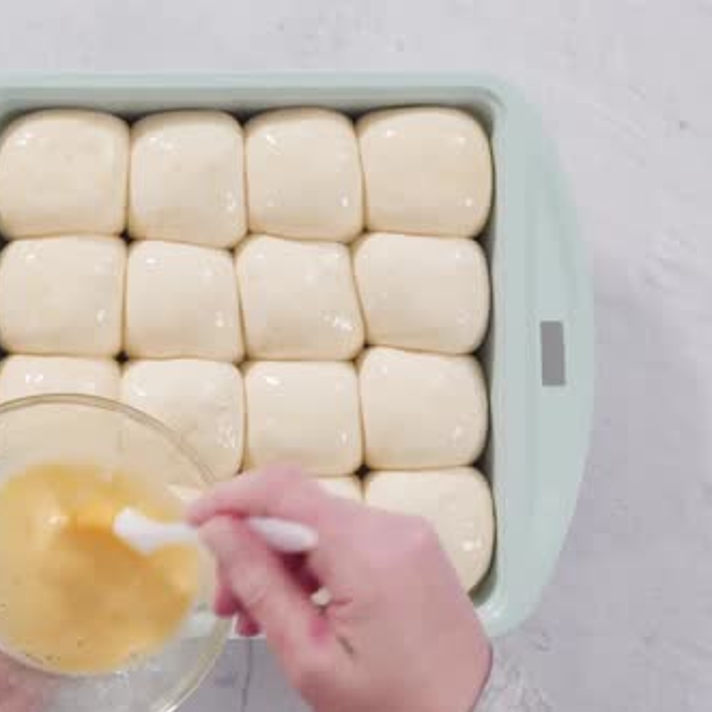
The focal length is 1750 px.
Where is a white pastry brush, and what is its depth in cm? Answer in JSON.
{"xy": [186, 534], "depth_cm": 60.3}
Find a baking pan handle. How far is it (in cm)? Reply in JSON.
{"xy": [556, 368], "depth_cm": 74.4}
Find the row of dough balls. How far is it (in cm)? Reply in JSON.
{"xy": [241, 177], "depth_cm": 75.4}
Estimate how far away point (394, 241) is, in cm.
75.9
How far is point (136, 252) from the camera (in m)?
0.756
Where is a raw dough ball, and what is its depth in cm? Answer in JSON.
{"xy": [422, 291], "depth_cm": 75.1}
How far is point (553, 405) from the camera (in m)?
0.743
